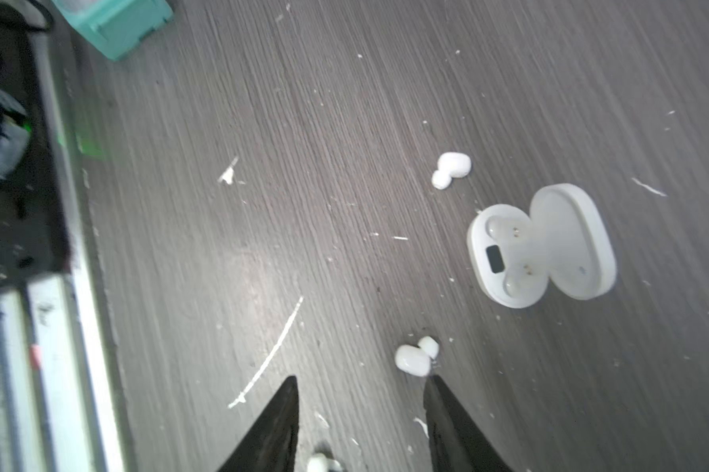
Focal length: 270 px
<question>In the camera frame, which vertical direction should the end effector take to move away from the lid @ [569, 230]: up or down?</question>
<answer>Down</answer>
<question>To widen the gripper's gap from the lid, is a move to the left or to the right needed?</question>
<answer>Left</answer>
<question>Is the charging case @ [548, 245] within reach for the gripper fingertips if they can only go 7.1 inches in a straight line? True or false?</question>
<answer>True</answer>
